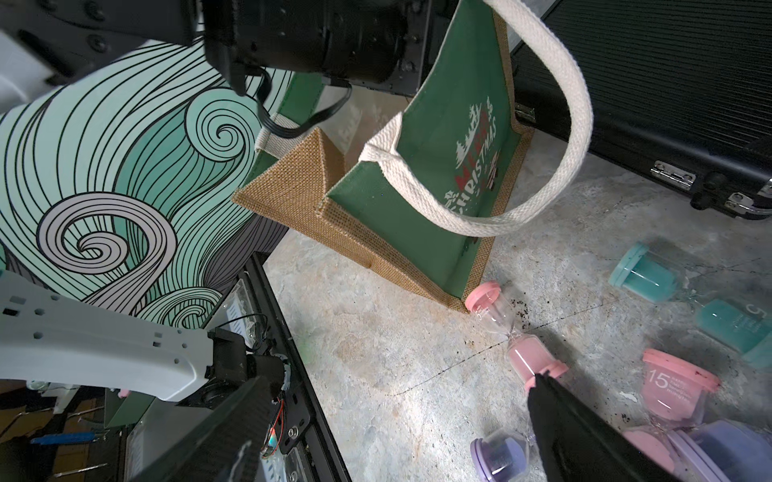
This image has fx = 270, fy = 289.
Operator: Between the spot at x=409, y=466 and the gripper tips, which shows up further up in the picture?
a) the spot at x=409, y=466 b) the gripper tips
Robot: b
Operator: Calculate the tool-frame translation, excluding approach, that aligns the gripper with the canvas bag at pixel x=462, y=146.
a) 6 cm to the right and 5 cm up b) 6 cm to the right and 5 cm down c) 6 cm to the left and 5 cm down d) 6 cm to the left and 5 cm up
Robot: a
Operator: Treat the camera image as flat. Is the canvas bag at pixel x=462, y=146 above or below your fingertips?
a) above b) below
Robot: a
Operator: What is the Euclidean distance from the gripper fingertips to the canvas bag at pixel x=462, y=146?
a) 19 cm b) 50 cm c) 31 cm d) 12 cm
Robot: a
